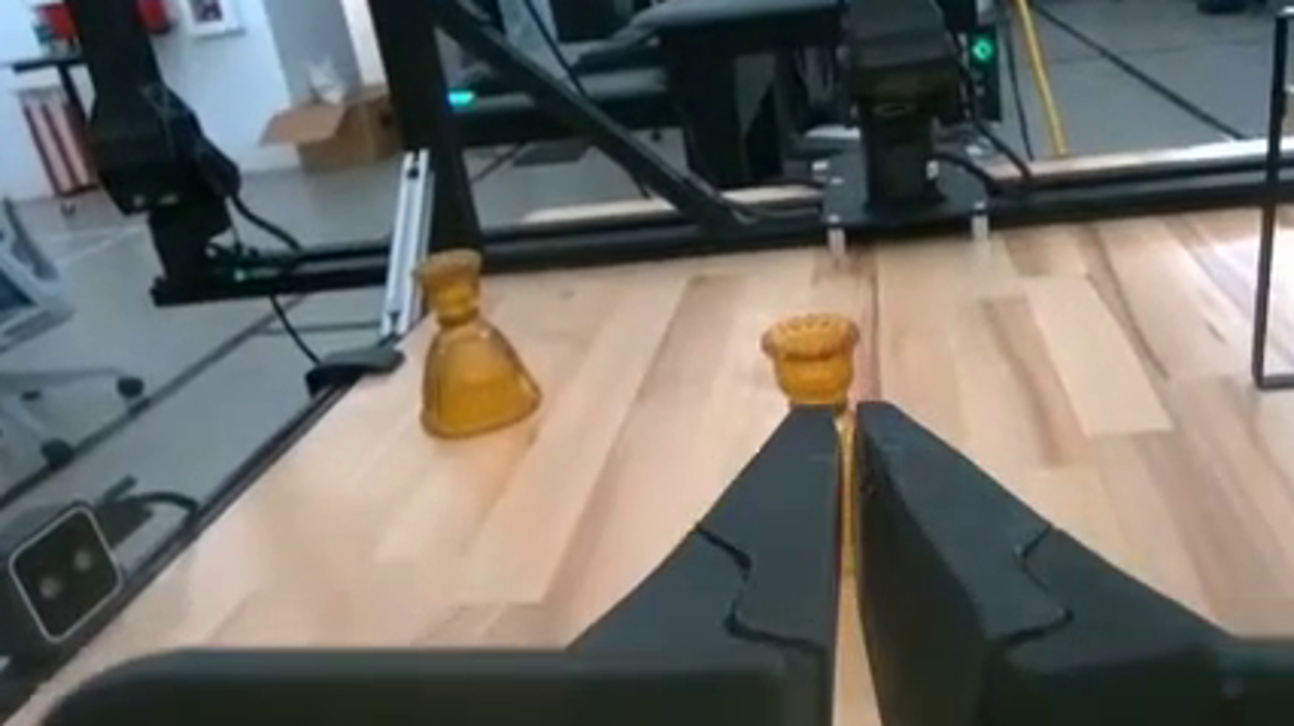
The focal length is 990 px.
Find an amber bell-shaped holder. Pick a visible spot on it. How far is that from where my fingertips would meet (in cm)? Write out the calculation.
Where the fingertips would meet: pixel (848, 444), depth ≈ 10.9 cm
Amber bell-shaped holder: pixel (478, 387), depth ≈ 54.4 cm
Forward = object depth - fingertip depth = 54.4 - 10.9 = 43.5 cm
Right of the fingertips ≈ -16.2 cm
Down from the fingertips ≈ 4.3 cm
Distance = sqrt(forward^2 + right^2 + down^2) = sqrt(43.5^2 + (-16.2)^2 + 4.3^2) = 46.6 cm
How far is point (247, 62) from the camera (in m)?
5.17
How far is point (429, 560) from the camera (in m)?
0.43
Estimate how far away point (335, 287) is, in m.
0.82
